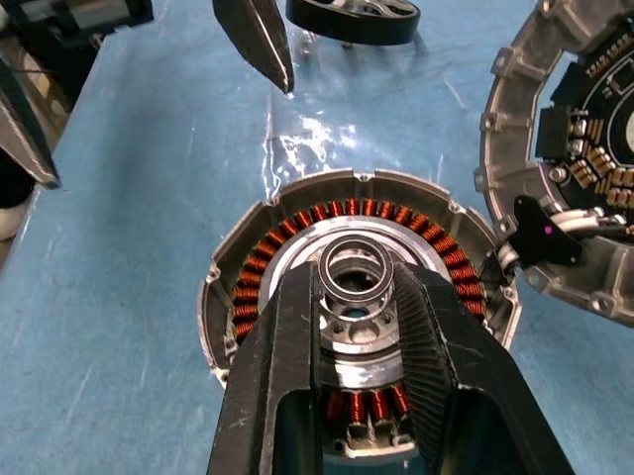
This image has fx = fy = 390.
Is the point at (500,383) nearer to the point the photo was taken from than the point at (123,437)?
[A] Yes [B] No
A

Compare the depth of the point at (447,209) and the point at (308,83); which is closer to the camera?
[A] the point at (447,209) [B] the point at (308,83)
A

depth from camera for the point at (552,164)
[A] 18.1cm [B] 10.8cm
B

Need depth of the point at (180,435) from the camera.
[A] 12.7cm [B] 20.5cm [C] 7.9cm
A

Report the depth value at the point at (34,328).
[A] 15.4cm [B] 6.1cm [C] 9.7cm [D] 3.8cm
A

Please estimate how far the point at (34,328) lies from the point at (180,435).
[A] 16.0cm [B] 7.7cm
B

